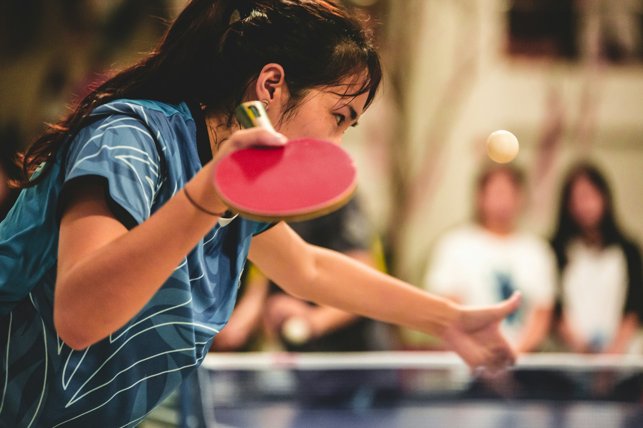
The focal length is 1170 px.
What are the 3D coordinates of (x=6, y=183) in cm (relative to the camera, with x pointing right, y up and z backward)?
(-171, 16, -633)

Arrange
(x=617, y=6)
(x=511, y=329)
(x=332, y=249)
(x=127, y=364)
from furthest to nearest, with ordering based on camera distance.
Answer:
(x=617, y=6) → (x=511, y=329) → (x=332, y=249) → (x=127, y=364)

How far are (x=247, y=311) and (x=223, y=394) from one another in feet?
7.79

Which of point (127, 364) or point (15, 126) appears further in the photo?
point (15, 126)

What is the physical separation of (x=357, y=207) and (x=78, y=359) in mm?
4387

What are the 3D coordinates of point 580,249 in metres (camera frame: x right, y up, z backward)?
(1.72, -0.23, -7.75)

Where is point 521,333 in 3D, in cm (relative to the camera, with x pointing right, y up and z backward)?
(123, -74, -720)

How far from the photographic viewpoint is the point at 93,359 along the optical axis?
81.1 inches

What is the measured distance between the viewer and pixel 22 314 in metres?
2.03

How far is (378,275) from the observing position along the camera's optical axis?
3.03m

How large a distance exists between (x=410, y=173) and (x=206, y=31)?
7.84 metres

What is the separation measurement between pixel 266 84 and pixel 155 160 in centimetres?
37

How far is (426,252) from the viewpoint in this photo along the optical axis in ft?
33.0

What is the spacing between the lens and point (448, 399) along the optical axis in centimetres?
449

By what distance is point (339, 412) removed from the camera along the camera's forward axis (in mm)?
4290

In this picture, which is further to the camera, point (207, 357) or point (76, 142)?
point (207, 357)

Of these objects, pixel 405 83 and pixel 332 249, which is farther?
pixel 405 83

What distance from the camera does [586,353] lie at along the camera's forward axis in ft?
25.8

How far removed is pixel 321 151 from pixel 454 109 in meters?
8.37

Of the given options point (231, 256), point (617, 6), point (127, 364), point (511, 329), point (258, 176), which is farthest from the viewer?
point (617, 6)

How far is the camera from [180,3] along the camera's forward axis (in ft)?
32.1

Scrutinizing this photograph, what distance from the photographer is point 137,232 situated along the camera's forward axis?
154 cm

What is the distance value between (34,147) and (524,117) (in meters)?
8.12
